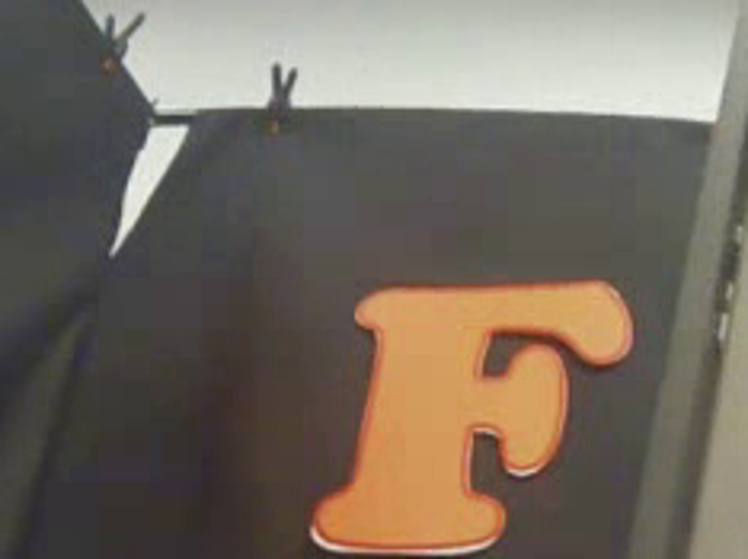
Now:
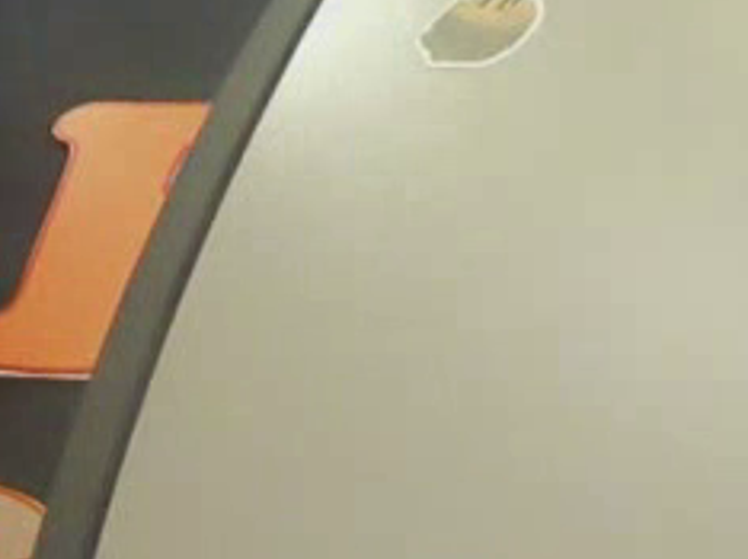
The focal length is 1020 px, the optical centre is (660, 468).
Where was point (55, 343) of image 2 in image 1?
[406, 521]
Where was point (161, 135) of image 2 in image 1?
[466, 323]
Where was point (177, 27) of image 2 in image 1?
[450, 207]
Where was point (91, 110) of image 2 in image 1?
[390, 297]
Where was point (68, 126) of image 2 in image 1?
[370, 312]
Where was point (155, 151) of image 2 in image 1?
[463, 339]
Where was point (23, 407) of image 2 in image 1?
out of view
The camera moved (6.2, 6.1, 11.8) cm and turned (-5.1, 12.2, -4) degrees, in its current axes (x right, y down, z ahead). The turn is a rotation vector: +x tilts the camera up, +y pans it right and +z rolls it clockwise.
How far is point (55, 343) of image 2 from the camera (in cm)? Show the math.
Same point in image 1: (406, 521)
Lens distortion: too large to triangulate
Depth ≈ 70.9 cm
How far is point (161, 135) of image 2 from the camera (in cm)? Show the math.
Same point in image 1: (466, 323)
Lens distortion: too large to triangulate
Depth ≈ 76.1 cm
